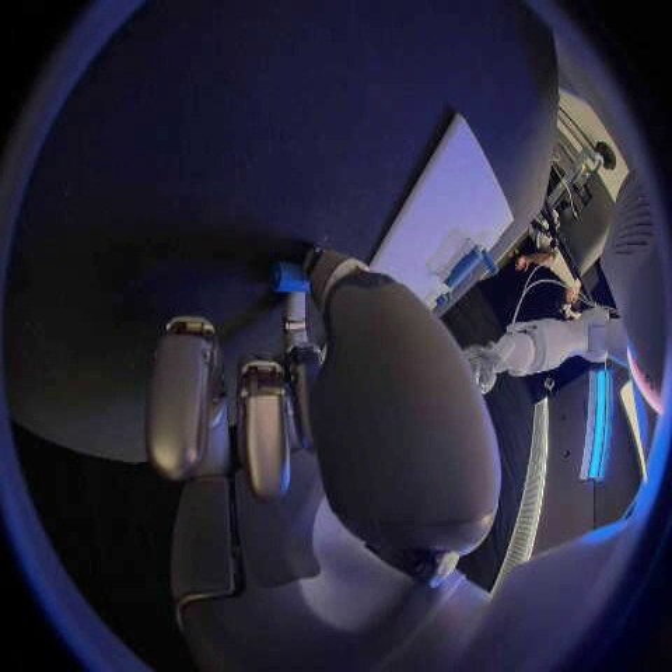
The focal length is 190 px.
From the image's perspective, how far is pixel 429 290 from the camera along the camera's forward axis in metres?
0.303

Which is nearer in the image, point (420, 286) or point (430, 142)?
point (430, 142)

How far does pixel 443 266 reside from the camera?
0.209 meters

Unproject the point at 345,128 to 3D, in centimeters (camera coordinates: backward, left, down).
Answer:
(-6.4, -0.6, -7.4)

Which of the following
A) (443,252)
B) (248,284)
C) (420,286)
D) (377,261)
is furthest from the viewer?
(420,286)

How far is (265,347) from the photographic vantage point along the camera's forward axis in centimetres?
17.7

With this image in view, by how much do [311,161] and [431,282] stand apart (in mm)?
266

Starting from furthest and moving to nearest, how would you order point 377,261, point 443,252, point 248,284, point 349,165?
1. point 443,252
2. point 377,261
3. point 248,284
4. point 349,165

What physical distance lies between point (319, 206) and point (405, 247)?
97 mm

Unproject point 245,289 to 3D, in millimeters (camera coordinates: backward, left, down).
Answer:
(-110, 54, -23)

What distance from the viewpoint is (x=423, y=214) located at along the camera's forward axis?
0.131 m

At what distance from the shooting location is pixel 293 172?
0.072 meters

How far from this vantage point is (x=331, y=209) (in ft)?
0.320

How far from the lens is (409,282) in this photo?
225 millimetres

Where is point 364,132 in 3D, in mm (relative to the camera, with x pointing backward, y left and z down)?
(-68, -16, -77)

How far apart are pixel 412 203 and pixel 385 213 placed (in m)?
0.021

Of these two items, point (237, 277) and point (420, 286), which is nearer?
point (237, 277)

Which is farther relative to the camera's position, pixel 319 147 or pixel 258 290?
pixel 258 290

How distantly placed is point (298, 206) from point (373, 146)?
4.6 cm

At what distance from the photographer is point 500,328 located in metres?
1.798

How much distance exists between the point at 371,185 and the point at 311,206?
3.8cm

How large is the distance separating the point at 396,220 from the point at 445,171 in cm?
5.0

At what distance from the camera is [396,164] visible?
0.090 metres
